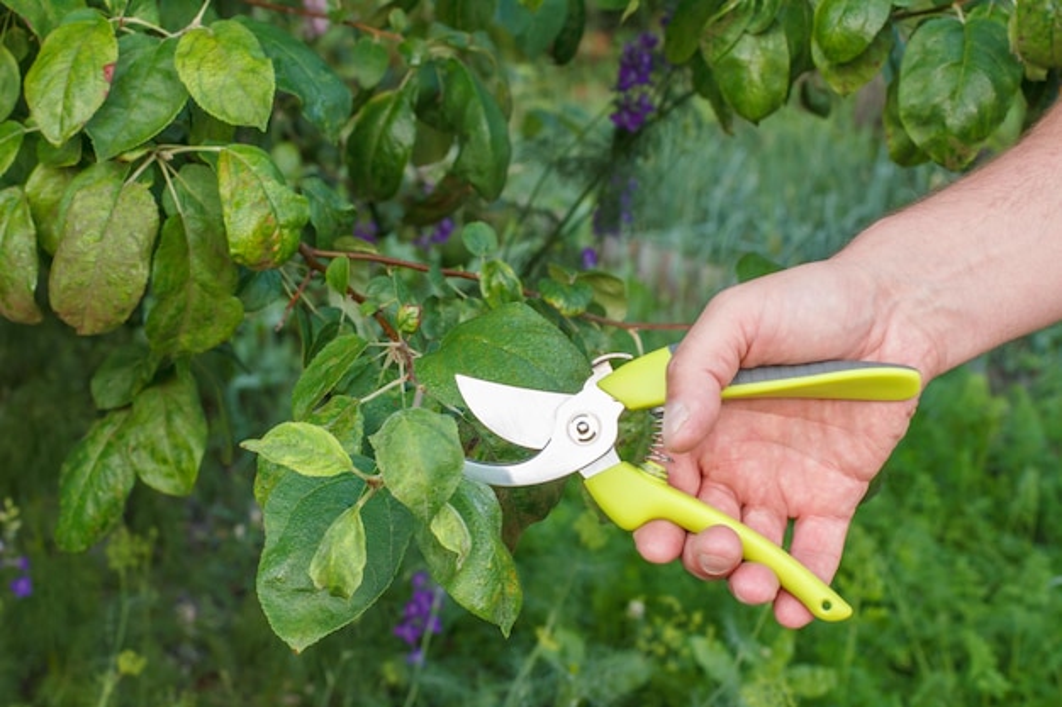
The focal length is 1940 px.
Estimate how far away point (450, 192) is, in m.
1.132
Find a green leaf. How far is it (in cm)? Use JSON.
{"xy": [194, 272], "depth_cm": 87.2}
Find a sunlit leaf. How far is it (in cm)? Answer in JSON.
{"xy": [299, 548], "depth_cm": 73.1}
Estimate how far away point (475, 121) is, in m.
0.998
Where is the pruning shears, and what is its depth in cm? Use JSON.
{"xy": [647, 484], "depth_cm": 89.5}
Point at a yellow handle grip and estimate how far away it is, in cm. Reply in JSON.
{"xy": [771, 382], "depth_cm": 87.5}
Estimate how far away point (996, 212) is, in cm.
99.1
